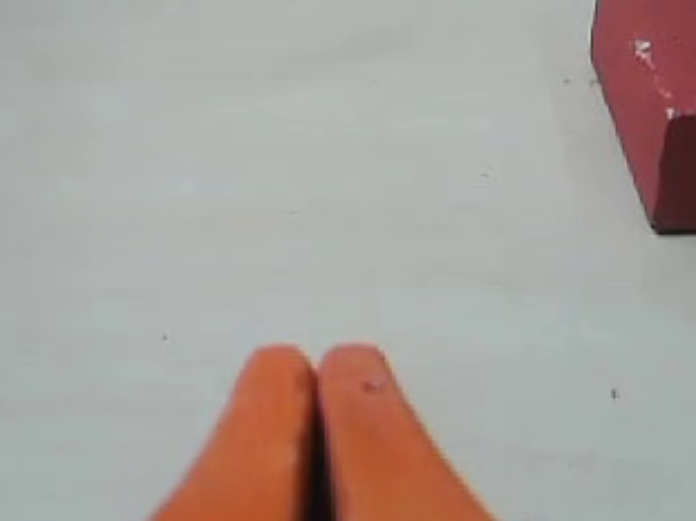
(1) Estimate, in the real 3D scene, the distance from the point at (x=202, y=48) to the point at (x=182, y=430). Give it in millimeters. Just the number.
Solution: 226
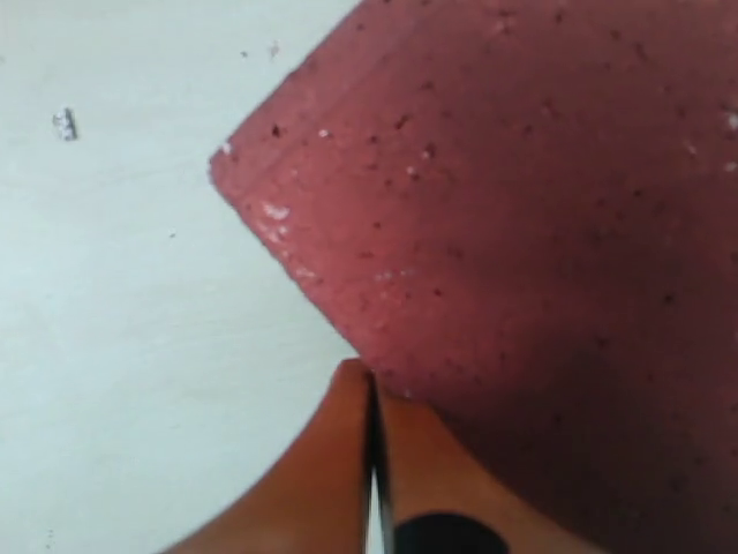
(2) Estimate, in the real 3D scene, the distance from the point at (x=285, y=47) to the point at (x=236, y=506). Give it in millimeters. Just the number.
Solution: 187
